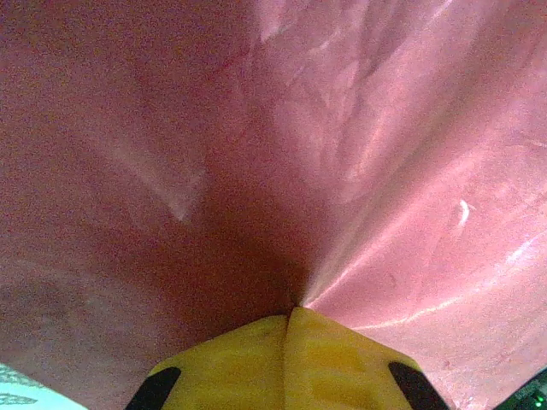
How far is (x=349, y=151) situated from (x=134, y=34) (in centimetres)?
4.7

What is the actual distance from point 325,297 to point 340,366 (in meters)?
0.034

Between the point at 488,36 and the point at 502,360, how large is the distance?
26.4 cm

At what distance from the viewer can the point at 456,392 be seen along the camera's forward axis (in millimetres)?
234

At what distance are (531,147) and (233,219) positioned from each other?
0.335 ft

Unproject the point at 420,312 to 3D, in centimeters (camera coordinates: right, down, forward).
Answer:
(5.7, 4.2, 13.1)

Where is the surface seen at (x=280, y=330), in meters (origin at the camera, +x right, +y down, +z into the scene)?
(0.001, 0.029, 0.078)

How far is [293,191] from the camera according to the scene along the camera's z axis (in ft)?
0.239

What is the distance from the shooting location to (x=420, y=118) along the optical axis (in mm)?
78

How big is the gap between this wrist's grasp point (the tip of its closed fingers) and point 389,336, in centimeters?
5.9

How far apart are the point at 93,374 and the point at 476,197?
11.9cm

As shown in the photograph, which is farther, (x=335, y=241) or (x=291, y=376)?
(x=335, y=241)

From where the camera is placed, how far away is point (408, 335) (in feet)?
0.452

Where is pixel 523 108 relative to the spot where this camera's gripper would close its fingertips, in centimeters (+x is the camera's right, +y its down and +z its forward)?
(6.9, -6.2, 0.1)

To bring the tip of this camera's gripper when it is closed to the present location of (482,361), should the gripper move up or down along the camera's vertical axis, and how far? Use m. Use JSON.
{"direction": "down", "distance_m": 0.072}

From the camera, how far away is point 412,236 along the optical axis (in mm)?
103

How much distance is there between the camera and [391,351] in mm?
68

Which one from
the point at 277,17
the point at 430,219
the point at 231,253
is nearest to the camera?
the point at 277,17

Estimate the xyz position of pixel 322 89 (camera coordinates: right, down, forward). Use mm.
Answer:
(9, -22, 63)

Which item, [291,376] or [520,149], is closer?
[291,376]

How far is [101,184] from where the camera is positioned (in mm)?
53

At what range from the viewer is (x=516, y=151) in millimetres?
105

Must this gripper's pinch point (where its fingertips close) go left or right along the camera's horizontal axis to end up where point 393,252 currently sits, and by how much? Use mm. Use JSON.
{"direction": "right", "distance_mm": 35}

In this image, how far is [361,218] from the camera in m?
0.087

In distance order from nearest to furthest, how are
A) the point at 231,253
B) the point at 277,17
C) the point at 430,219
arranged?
the point at 277,17 < the point at 231,253 < the point at 430,219

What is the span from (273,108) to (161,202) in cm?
2.6

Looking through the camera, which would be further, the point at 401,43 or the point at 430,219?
the point at 430,219
